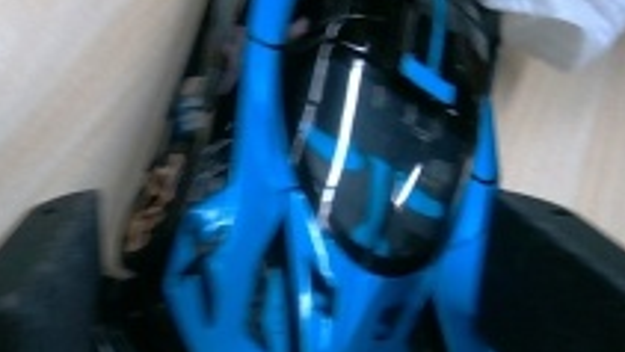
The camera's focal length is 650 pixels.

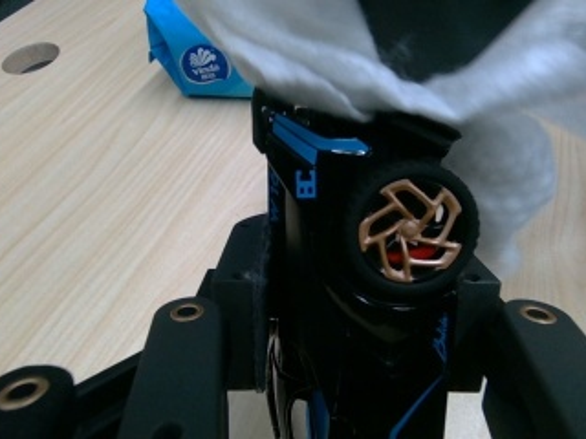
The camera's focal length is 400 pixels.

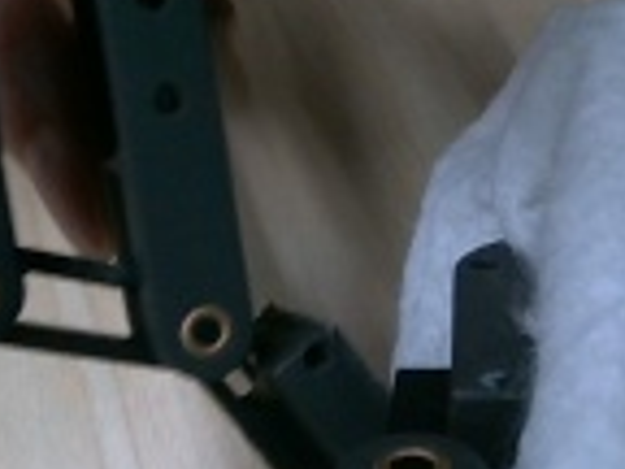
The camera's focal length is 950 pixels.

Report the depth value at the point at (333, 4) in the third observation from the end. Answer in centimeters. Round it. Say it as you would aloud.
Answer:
Ten centimetres.
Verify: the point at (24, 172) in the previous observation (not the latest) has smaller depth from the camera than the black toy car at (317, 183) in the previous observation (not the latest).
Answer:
No.
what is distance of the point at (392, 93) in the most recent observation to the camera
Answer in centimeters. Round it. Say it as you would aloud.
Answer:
Eighteen centimetres.
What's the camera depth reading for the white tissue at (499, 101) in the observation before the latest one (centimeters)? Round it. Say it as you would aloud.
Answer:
Six centimetres.
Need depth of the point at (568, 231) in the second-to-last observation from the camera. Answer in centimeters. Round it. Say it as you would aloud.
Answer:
Twenty-one centimetres.
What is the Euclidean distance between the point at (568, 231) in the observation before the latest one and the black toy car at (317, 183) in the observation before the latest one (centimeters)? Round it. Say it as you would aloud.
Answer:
Twenty-one centimetres.
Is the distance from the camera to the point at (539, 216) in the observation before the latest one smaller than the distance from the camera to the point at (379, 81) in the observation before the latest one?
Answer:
No.
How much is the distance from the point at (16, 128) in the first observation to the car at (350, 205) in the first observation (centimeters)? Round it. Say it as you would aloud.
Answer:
Seven centimetres.
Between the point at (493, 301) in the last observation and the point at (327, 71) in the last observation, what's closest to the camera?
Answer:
The point at (493, 301) in the last observation.
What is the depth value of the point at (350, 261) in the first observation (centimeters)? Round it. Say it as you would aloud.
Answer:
Nine centimetres.
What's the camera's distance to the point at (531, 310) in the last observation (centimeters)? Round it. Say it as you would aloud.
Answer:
Eight centimetres.
